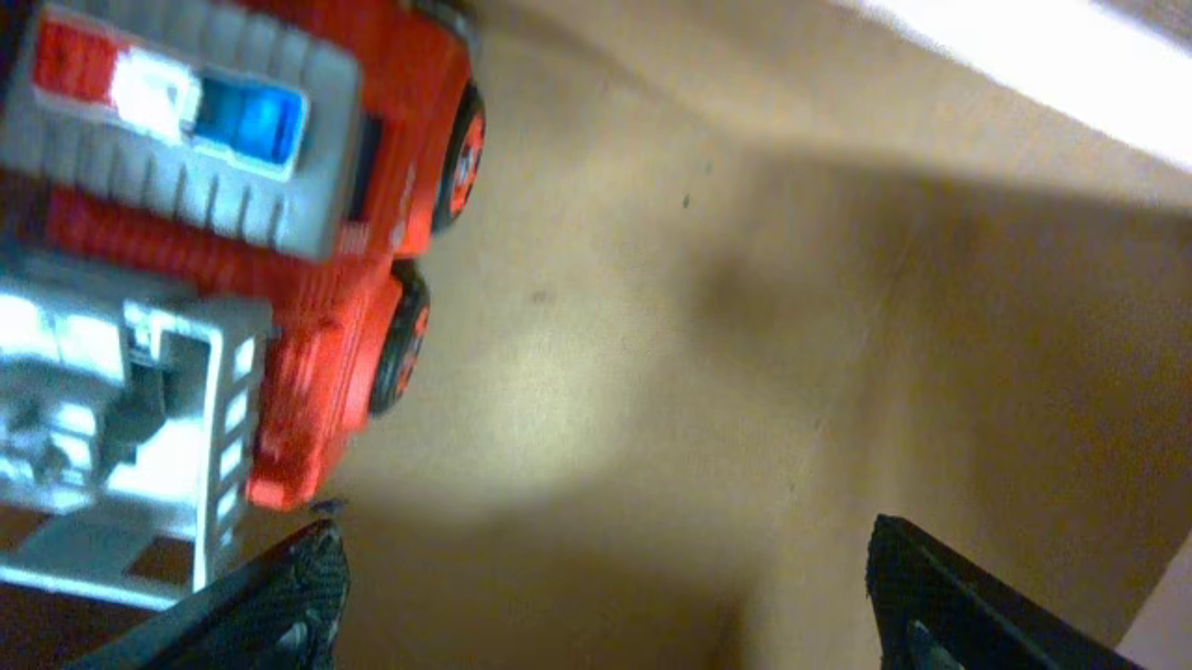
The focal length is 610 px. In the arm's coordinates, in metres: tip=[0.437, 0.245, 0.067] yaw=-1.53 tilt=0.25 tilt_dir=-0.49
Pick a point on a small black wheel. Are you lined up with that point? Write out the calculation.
Small black wheel: at (466, 149)
Where the gripper would land: (556, 404)
Offset right in the image ≈ -0.020 m
Offset up in the image ≈ 0.064 m
Image right, in the arm's axes = (cos(yaw), sin(yaw)) = (cos(-1.53), sin(-1.53)) = (0.041, -0.999)
Image up, in the arm's axes = (-sin(yaw), cos(yaw)) = (0.999, 0.041)
Move = offset right * image right + offset up * image up = -0.020 * (0.041, -0.999) + 0.064 * (0.999, 0.041) = (0.063, 0.023) m
New position = tip + move = (0.437, 0.245) + (0.063, 0.023) = (0.500, 0.268) m
Length of the move = sqrt(0.063^2 + 0.023^2) = 0.067 m
Lined up (within 0.02 m)? 0.067 >= 0.02, so no
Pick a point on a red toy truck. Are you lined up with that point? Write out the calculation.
Red toy truck: at (250, 133)
Where the gripper would land: (556, 404)
Offset right in the image ≈ -0.044 m
Offset up in the image ≈ 0.062 m
Image right, in the arm's axes = (cos(yaw), sin(yaw)) = (cos(-1.53), sin(-1.53)) = (0.041, -0.999)
Image up, in the arm's axes = (-sin(yaw), cos(yaw)) = (0.999, 0.041)
Move = offset right * image right + offset up * image up = -0.044 * (0.041, -0.999) + 0.062 * (0.999, 0.041) = (0.060, 0.046) m
New position = tip + move = (0.437, 0.245) + (0.060, 0.046) = (0.497, 0.291) m
Length of the move = sqrt(0.060^2 + 0.046^2) = 0.076 m
Lined up (within 0.02 m)? 0.076 >= 0.02, so no
